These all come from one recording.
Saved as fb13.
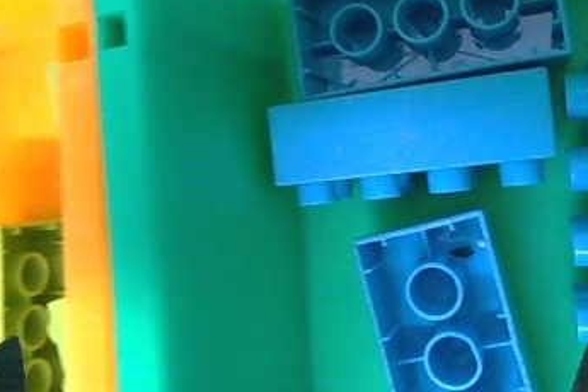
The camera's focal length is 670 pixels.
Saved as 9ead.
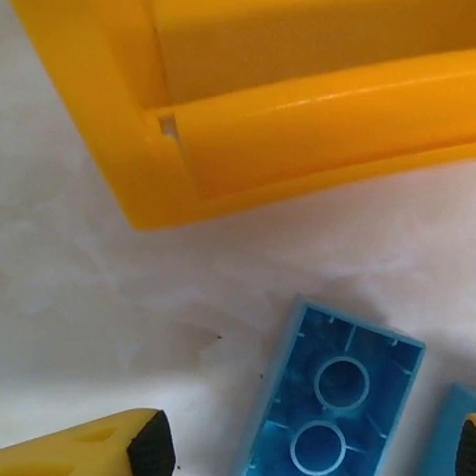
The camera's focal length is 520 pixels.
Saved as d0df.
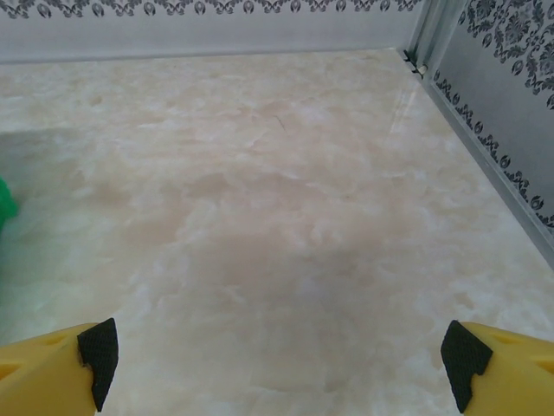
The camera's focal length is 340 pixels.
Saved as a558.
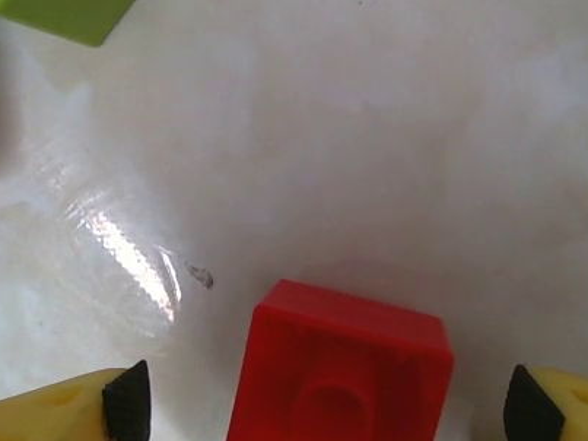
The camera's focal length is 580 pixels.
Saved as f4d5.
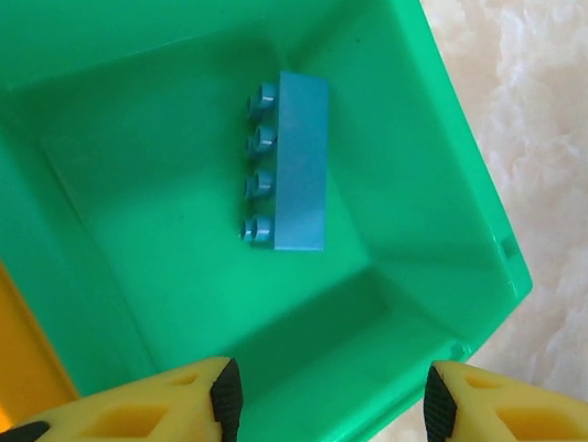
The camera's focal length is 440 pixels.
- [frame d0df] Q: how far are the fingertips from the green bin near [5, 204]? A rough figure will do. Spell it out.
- two hundred fifty-seven millimetres
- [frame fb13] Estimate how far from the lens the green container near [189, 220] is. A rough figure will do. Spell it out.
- one hundred thirty-two millimetres
